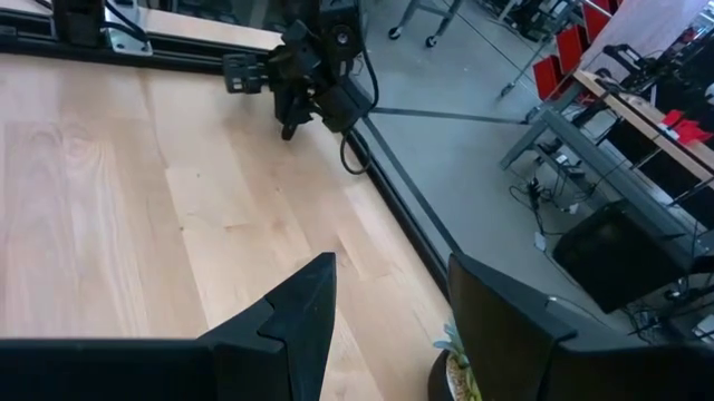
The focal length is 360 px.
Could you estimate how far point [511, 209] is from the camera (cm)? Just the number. 245
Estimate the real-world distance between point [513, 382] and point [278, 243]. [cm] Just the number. 39
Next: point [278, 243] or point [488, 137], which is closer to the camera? point [278, 243]
